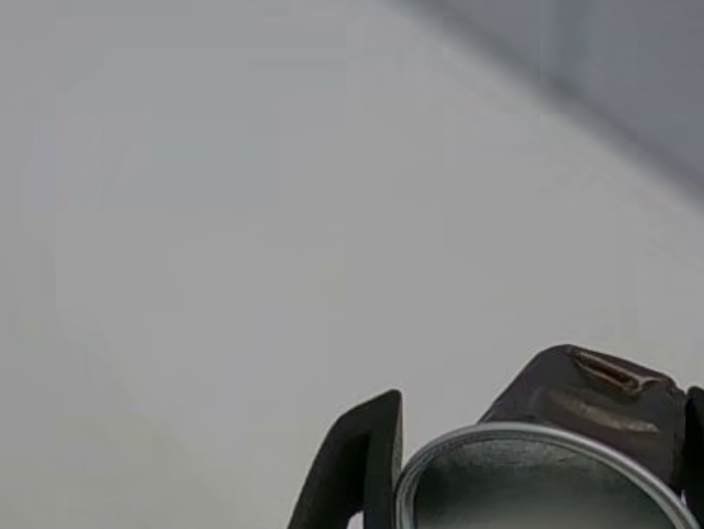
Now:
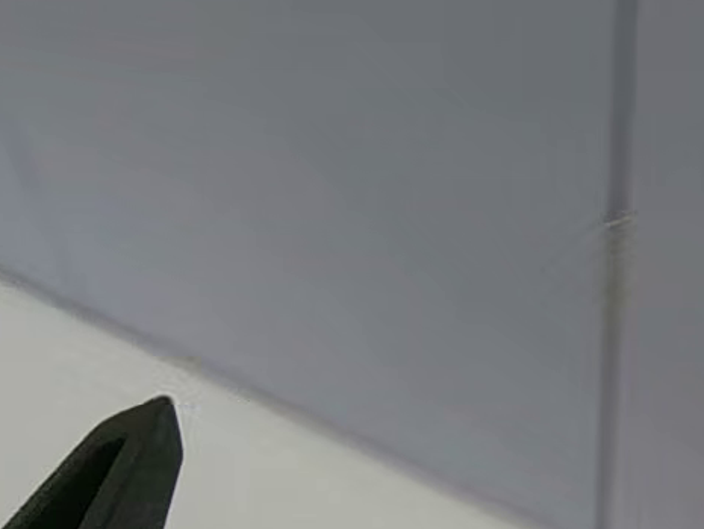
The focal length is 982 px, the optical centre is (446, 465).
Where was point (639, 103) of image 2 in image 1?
out of view
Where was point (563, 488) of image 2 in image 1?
out of view
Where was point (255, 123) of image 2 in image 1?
out of view
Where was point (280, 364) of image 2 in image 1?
out of view
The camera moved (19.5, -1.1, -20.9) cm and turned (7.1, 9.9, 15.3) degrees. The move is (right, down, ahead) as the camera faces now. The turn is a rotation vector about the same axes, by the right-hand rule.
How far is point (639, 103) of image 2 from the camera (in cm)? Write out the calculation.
Match in image 1: out of view, so can't triangulate
Depth: about 33.3 cm
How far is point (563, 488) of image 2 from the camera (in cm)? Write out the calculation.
Match in image 1: out of view, so can't triangulate
Depth: about 50.8 cm
